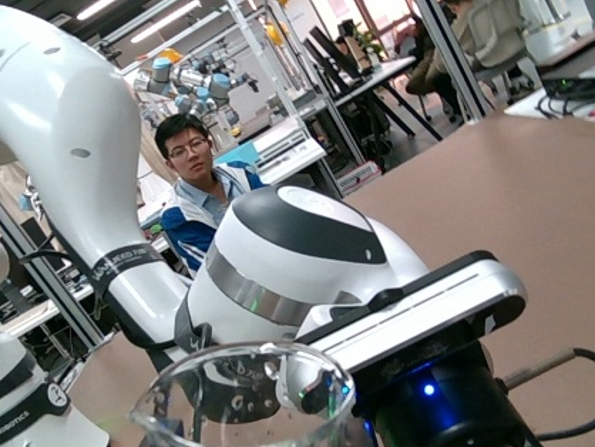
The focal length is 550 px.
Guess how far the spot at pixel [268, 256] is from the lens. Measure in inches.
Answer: Approx. 10 inches.
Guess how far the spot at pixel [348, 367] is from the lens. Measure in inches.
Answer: Approx. 7 inches.
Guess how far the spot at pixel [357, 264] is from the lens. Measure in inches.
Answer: Approx. 10 inches.
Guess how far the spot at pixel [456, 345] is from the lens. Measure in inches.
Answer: Approx. 7 inches.
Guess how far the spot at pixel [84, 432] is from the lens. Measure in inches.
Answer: Approx. 32 inches.
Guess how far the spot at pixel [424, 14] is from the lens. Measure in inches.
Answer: Approx. 51 inches.
